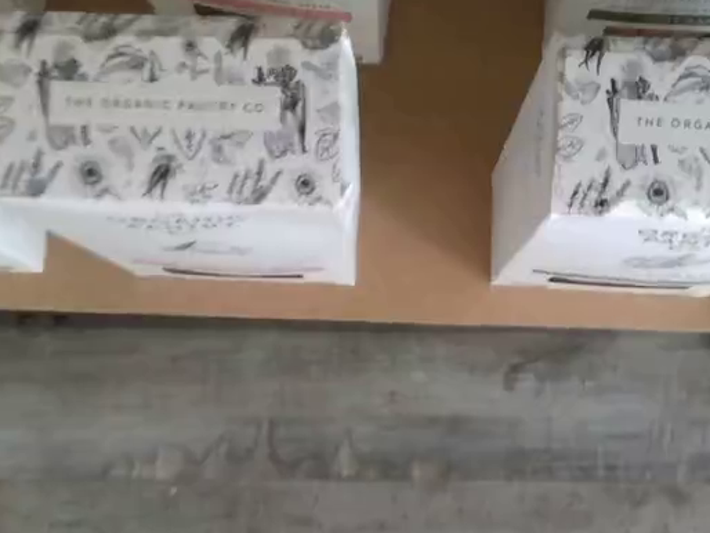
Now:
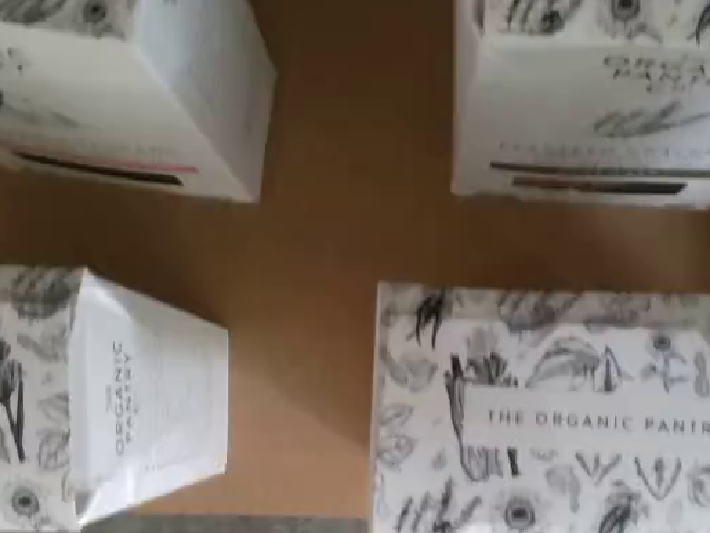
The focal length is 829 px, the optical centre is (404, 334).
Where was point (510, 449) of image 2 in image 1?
[652, 145]
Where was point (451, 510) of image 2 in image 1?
[608, 190]
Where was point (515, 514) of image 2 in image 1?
[655, 192]
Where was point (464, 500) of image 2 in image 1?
[618, 183]
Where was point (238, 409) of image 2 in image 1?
[364, 234]
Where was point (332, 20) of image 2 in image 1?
out of view
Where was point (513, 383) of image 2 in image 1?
[655, 98]
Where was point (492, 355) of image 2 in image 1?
[640, 78]
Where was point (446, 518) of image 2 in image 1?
[605, 196]
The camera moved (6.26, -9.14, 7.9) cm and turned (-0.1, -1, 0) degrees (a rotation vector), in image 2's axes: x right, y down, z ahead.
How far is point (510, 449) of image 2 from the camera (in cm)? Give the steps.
Same point in image 1: (652, 145)
Lens distortion: small
Corrected for the turn = (652, 145) rotated by (0.1, 1, 0) degrees = (668, 142)
Shift in y = 142 − 449 = -307 px
Pixels from centre = 142 − 334 = -192 px
Depth = (focal length × move down − pixels from centre × move ahead) ÷ shift = (829 × (-9.14) − (-192) × 7.9) ÷ (-307) = (-7577.06 − (-1516.8)) ÷ (-307) = -6060.26 ÷ (-307) = 19.7 cm
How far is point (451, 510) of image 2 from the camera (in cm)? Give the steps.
Same point in image 1: (608, 190)
Lens distortion: small
Corrected for the turn = (608, 190) rotated by (0.1, 1, 0) degrees = (623, 188)
Shift in y = 188 − 510 = -322 px
Pixels from centre = 188 − 334 = -146 px
Depth = (focal length × move down − pixels from centre × move ahead) ÷ shift = (829 × (-9.14) − (-146) × 7.9) ÷ (-322) = (-7577.06 − (-1153.4)) ÷ (-322) = -6423.66 ÷ (-322) = 19.9 cm
